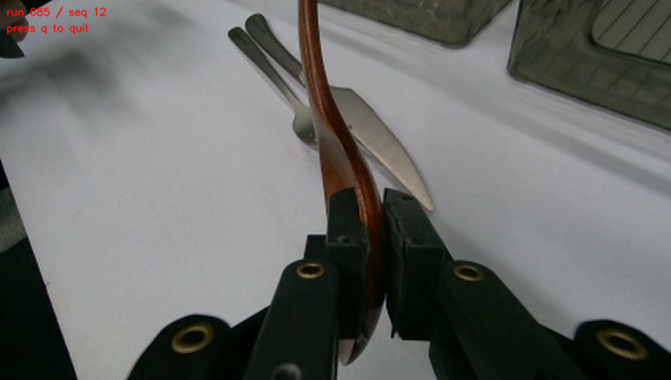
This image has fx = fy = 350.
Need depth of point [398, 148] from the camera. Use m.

roughly 0.180 metres

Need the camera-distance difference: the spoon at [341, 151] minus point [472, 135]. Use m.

roughly -0.082 metres

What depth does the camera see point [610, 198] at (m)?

roughly 0.142 metres

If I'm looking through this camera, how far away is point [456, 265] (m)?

roughly 0.070 metres

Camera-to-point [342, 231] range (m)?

roughly 0.076 metres

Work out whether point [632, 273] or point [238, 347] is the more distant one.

point [632, 273]

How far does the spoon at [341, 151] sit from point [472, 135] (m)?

roughly 0.109 metres

